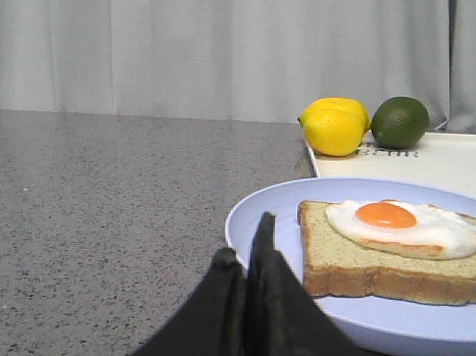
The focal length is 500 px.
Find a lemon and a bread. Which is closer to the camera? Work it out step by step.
Lemon: at (333, 132), depth ≈ 57.6 cm
Bread: at (340, 267), depth ≈ 29.9 cm
Compare the depths: 29.9 < 57.6
Answer: bread
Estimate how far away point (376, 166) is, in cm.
57.9
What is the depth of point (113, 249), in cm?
36.3
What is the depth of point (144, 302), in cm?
30.0
